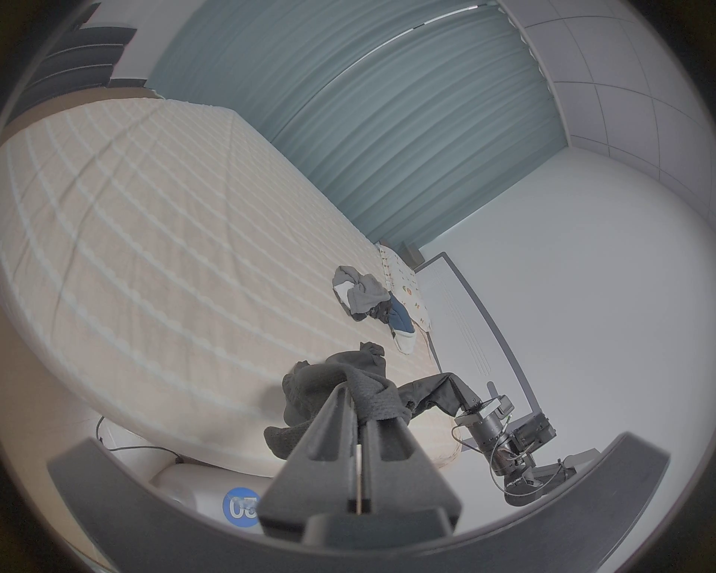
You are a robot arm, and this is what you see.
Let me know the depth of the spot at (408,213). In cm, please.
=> Approximately 174.6 centimeters
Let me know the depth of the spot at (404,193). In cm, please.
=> Approximately 161.7 centimeters
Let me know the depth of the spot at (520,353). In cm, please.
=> Approximately 81.9 centimeters
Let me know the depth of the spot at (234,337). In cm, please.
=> Approximately 31.3 centimeters
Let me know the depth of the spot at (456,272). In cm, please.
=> Approximately 145.3 centimeters
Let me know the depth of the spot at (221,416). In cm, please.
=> Approximately 21.8 centimeters
